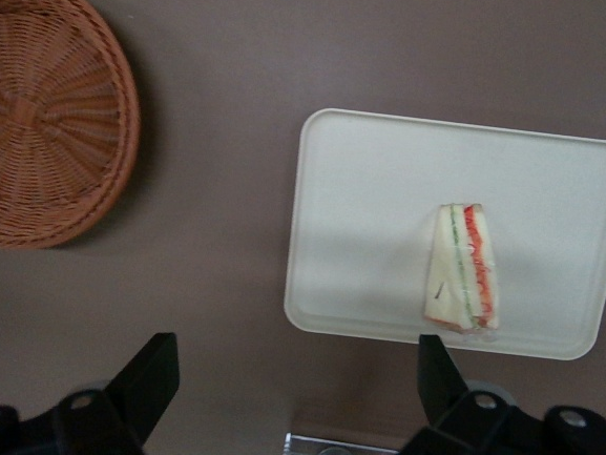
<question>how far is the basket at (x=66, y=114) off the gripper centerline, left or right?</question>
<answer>0.283 m to the left</answer>
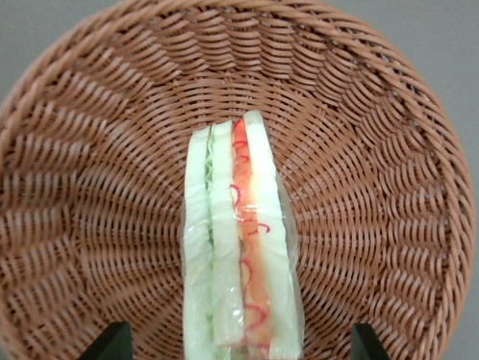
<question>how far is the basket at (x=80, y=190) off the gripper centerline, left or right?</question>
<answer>0.119 m to the left</answer>
